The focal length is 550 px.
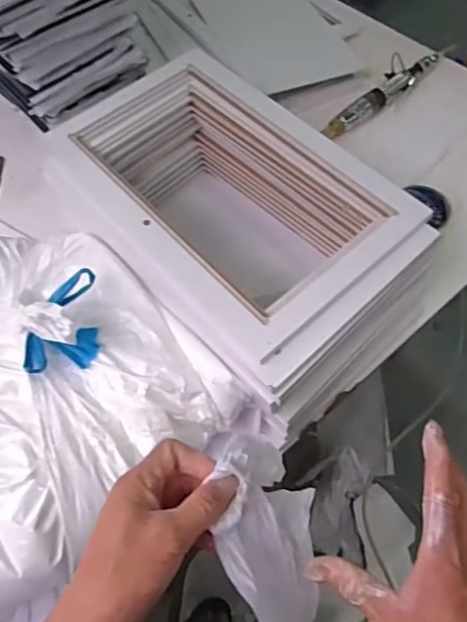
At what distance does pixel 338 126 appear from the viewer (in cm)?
84.2

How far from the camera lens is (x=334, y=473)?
1.358m

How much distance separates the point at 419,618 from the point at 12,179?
0.836 m

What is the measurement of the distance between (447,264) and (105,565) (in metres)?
0.575

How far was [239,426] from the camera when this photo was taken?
25.02 inches

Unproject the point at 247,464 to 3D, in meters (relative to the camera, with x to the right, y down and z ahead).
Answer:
(0.011, 0.114, 0.421)

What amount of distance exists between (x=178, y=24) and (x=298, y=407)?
76.6cm

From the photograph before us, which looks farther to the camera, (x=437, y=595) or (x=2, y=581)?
(x=2, y=581)

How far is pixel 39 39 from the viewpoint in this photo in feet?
2.484

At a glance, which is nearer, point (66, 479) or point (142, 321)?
point (66, 479)

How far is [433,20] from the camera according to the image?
2405mm

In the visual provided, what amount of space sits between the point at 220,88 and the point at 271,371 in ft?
1.389

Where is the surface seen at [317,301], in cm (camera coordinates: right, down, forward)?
(8.6, -1.1, 56.1)

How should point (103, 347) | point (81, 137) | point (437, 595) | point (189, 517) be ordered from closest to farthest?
point (437, 595) < point (189, 517) < point (103, 347) < point (81, 137)

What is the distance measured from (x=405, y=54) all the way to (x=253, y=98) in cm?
35.9

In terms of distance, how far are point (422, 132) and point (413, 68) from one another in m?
0.134

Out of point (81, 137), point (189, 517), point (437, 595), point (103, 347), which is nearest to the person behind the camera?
point (437, 595)

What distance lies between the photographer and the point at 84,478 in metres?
0.562

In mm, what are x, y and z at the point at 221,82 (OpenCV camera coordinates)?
(-16, -312, 743)

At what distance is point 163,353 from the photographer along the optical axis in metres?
0.602

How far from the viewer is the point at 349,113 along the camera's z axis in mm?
849

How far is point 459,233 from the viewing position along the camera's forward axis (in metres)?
0.766

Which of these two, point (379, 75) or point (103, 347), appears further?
point (379, 75)
